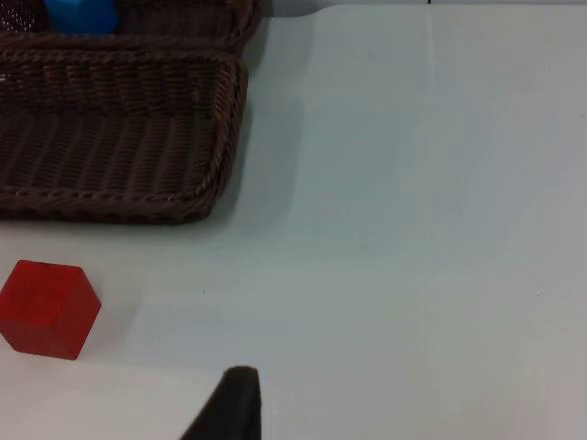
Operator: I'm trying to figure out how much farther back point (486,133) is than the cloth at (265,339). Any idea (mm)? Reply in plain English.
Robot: I can't find the cloth in this picture.
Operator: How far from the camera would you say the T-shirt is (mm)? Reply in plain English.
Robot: I'd need a view that shows the T-shirt, and this one doesn't.
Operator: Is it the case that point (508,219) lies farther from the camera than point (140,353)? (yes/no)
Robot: Yes.
